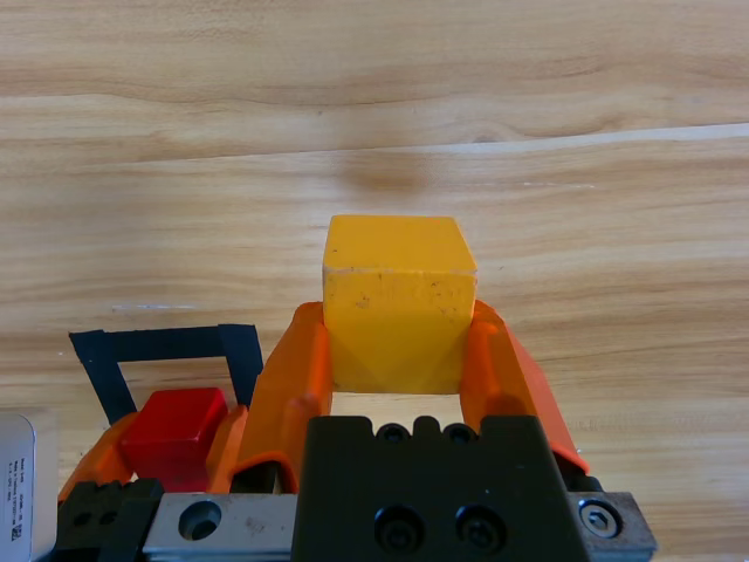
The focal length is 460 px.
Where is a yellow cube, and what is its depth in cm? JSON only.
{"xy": [399, 274], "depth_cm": 12.1}
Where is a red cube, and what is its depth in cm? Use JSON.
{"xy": [167, 441], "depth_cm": 22.7}
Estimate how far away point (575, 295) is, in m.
0.235
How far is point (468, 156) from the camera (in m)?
0.202
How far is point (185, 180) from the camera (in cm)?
20.7
